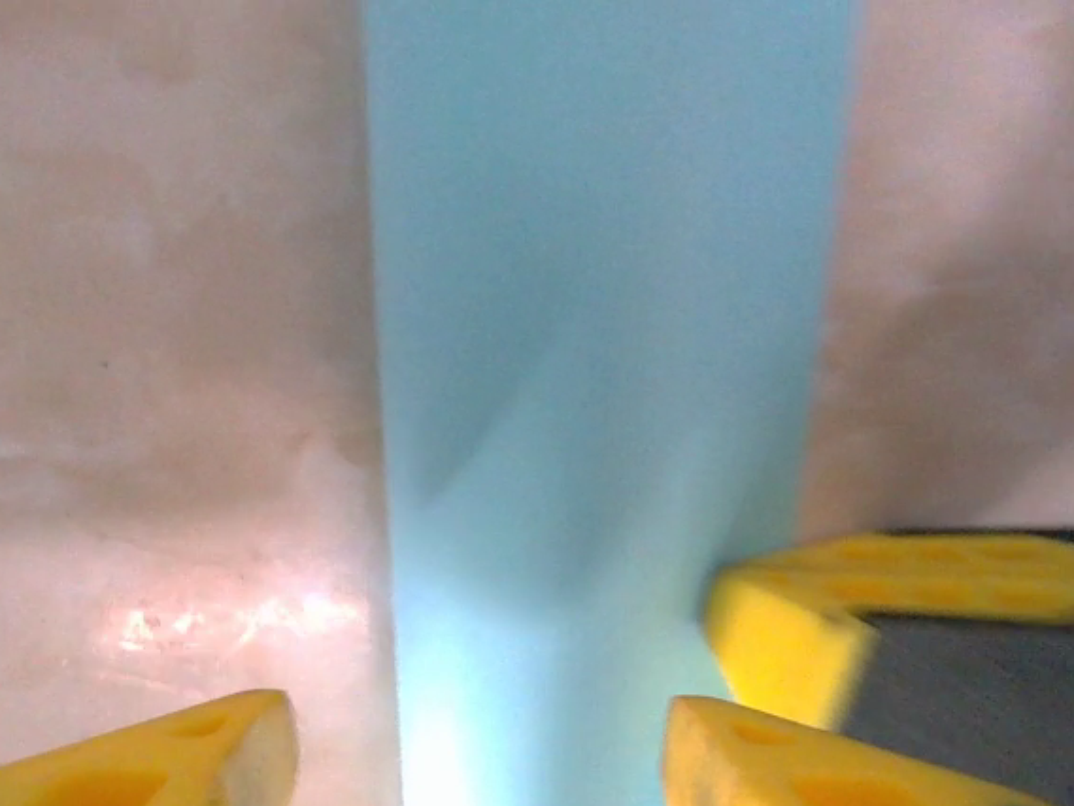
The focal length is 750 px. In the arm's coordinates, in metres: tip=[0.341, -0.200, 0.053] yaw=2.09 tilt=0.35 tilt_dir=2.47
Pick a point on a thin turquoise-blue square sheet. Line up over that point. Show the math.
Thin turquoise-blue square sheet: pixel (604, 174)
Spot straight below the gripper: (403, 581)
Error right in the image ≈ 0.034 m
Error up in the image ≈ 0.067 m
Image right, in the arm's axes = (cos(yaw), sin(yaw)) = (cos(2.09), sin(2.09)) = (-0.496, 0.868)
Image up, in the arm's axes = (-sin(yaw), cos(yaw)) = (-0.868, -0.496)
Move = error right × image right + error up × image up = 0.034 × (-0.496, 0.868) + 0.067 × (-0.868, -0.496) = (-0.075, -0.004) m
Goal = tip + move = (0.341, -0.200) + (-0.075, -0.004) = (0.266, -0.204) m
Length of the move = √((-0.075)² + (-0.004)²) = 0.075 m
Already lined up (within 0.02 m)? 0.075 ≥ 0.02, so no
